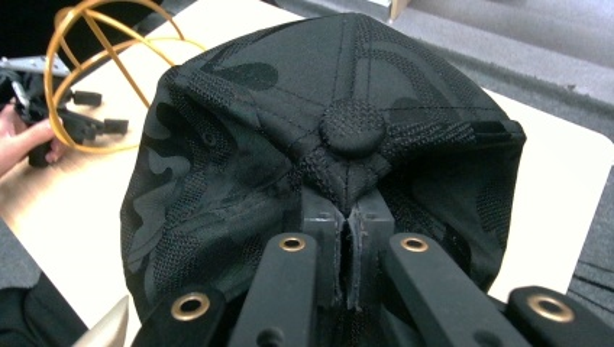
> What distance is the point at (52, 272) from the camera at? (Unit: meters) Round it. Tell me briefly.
From the lens, the point at (52, 272) is about 0.40 meters away.
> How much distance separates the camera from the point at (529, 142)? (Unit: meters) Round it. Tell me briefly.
From the viewpoint of this photo, the point at (529, 142) is 0.45 meters away.
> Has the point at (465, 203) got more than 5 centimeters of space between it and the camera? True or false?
True.
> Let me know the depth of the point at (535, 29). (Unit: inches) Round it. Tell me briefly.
In this image, the depth of the point at (535, 29) is roughly 58 inches.
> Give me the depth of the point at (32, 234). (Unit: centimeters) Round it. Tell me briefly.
The point at (32, 234) appears at a camera distance of 43 centimeters.
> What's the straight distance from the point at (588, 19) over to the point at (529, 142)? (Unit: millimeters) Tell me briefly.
distance from the point at (588, 19) to the point at (529, 142) is roughly 1598 millimeters
